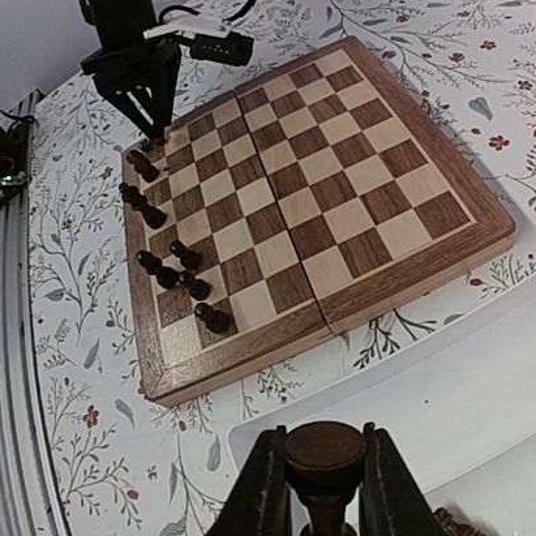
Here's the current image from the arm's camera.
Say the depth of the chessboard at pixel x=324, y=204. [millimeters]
The estimated depth of the chessboard at pixel x=324, y=204 from the camera is 334 millimeters.
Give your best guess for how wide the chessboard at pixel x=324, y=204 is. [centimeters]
Edge to edge, the chessboard at pixel x=324, y=204 spans 28.2 centimeters.
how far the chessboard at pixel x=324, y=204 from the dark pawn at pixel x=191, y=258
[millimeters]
Between the chessboard at pixel x=324, y=204 and the dark pawn at pixel x=191, y=258, the distance is 110 millimeters.
